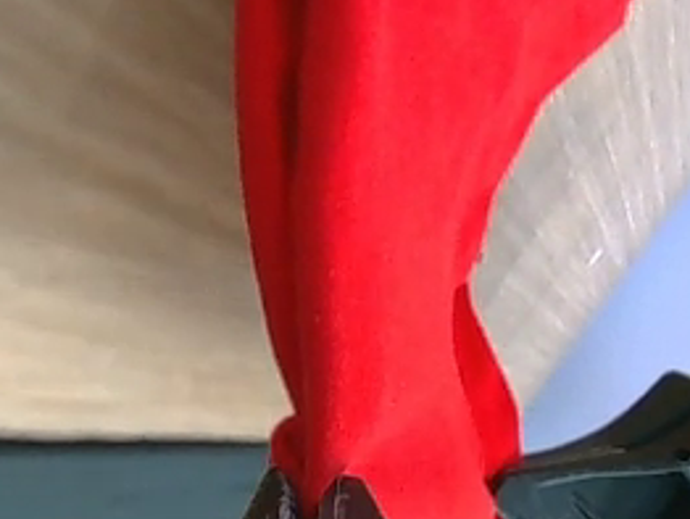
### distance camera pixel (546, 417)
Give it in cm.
Somewhere near 87.3 centimeters.

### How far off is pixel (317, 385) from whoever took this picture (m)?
0.160 meters, roughly.

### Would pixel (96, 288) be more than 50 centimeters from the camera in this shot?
Nope

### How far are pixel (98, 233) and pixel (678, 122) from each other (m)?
Roughly 0.457 meters in a straight line.

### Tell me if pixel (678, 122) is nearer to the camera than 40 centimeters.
Nope

